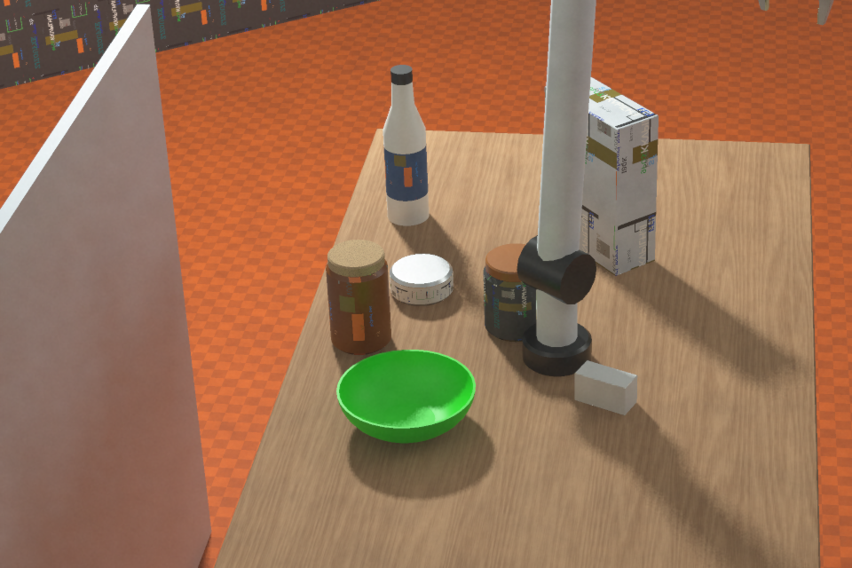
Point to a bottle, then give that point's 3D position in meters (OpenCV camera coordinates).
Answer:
(405, 153), at (-0.029, -0.181, 2.812)

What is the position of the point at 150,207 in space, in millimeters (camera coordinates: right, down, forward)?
(-430, -120, 3149)

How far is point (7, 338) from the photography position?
8.355 ft

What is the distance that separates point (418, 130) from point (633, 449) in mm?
634

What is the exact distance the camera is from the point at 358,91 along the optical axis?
5.15 metres

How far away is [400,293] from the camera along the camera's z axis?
8.804 ft

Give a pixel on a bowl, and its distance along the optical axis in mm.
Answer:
(406, 395), 2498 mm

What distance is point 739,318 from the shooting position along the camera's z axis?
263.2cm

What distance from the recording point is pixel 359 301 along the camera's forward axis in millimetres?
2541

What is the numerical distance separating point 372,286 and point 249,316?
1.74m

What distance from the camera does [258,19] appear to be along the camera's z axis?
216.20 inches

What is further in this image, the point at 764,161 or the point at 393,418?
the point at 764,161

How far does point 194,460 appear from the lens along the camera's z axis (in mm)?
3489

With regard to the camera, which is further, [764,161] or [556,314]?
[764,161]

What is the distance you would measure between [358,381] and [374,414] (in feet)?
0.16

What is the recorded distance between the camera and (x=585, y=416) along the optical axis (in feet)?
8.06

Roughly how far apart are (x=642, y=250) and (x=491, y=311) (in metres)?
0.27

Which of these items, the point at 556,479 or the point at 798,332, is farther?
the point at 798,332

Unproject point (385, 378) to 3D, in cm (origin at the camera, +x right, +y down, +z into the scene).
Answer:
(-5.0, 11.7, 250.3)
